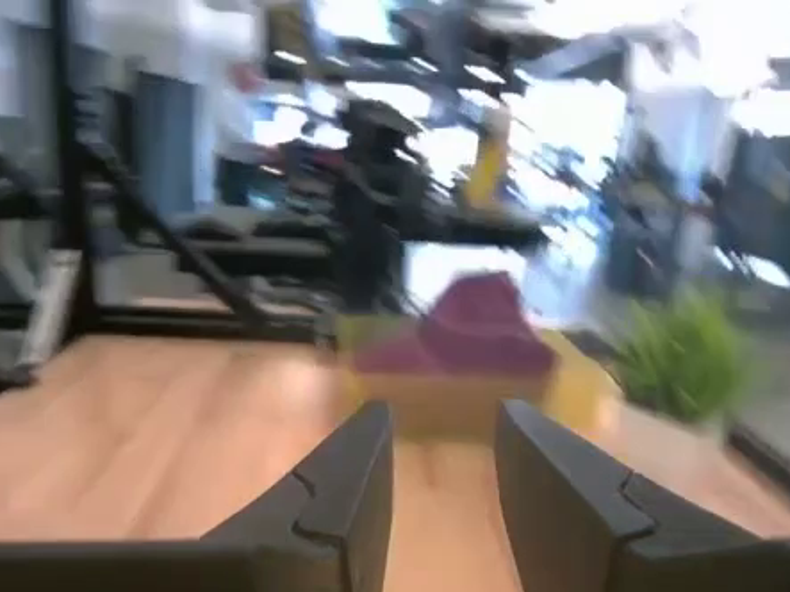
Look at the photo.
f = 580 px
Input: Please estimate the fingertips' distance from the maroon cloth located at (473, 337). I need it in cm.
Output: Approx. 41.6 cm.
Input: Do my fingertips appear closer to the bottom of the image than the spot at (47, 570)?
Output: No.
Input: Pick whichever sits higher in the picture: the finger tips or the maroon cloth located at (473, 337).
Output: The maroon cloth located at (473, 337).
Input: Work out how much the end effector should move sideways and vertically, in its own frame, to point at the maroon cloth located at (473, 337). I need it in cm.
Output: 5.9 cm right; 13.8 cm down.
